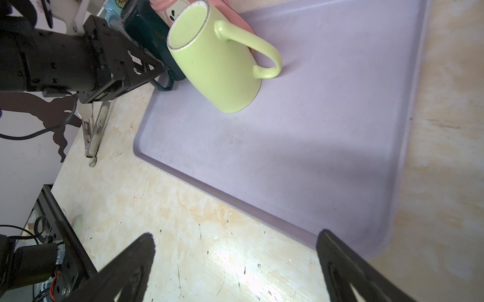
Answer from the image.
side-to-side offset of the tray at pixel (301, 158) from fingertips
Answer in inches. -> Looks like 2.7in right.
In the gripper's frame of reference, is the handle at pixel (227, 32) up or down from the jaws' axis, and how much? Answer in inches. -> For the arm to point straight at the handle at pixel (227, 32), its up/down shift in gripper coordinates is 4.2in up.
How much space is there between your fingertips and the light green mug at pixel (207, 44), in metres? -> The light green mug at pixel (207, 44) is 0.163m away.
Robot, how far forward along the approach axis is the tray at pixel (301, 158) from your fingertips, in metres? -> I'd say 0.094m.
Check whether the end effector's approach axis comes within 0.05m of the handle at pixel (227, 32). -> No.
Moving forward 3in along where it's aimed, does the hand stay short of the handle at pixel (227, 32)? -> Yes.
